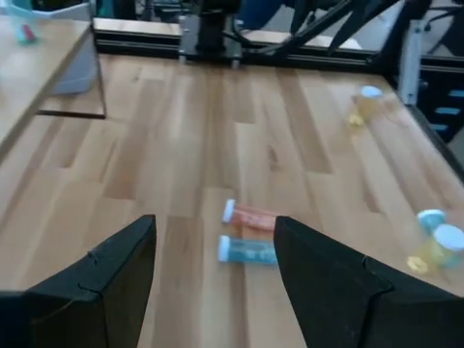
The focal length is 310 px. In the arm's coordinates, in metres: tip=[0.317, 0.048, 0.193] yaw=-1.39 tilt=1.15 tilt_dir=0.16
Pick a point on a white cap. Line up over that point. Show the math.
White cap: pixel (451, 237)
Going straight down, the gripper lands: below the picture
Error right in the picture ≈ 0.242 m
Error up in the picture ≈ 0.106 m
Picture right, in the arm's axes = (cos(yaw), sin(yaw)) = (cos(-1.39), sin(-1.39)) = (0.180, -0.984)
Picture up, in the arm's axes = (-sin(yaw), cos(yaw)) = (0.984, 0.180)
Move = error right × picture right + error up × picture up = 0.242 × (0.180, -0.984) + 0.106 × (0.984, 0.180) = (0.148, -0.219) m
New position = tip + move = (0.317, 0.048) + (0.148, -0.219) = (0.465, -0.171) m
Length of the move = √(0.148² + (-0.219)²) = 0.264 m
Lined up to begin with (within 0.02 m)? 0.264 ≥ 0.02, so no
